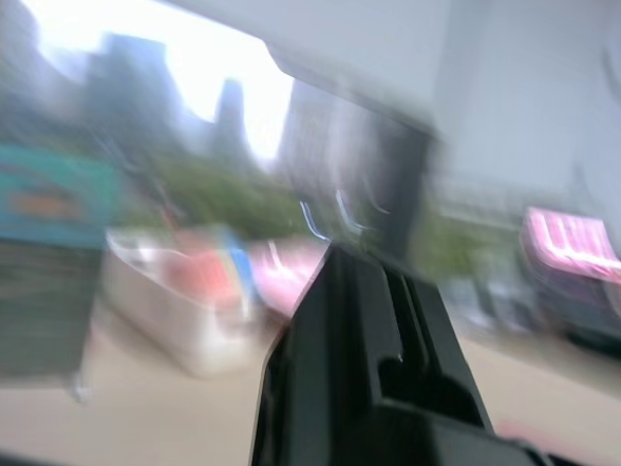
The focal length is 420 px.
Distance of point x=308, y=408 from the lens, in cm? It's 6.1 centimeters away.
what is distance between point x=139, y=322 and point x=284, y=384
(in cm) Just about 42.8 centimeters.
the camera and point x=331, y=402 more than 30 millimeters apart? Yep.
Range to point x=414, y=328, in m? 0.074 meters.
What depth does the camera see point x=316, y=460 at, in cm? Roughly 5.5 centimeters.
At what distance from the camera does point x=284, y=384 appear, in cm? Maybe 6.8 centimeters.
